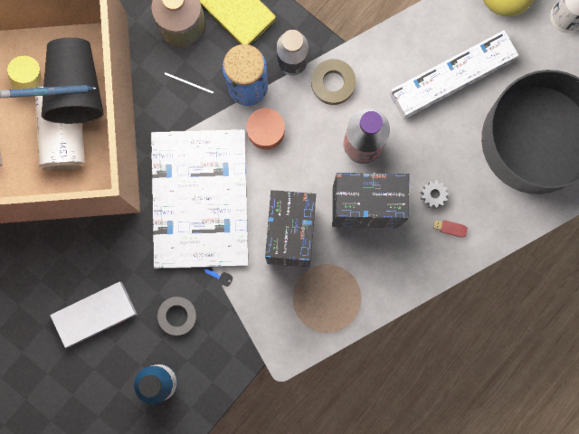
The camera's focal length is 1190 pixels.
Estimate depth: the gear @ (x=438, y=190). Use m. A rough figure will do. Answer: 1.8
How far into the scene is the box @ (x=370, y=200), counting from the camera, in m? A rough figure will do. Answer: 1.6
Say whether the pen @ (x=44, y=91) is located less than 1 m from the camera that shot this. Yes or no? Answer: no
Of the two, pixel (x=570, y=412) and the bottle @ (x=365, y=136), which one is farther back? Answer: pixel (x=570, y=412)
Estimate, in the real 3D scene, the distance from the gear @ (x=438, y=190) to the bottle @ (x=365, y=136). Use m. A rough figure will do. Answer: 0.2
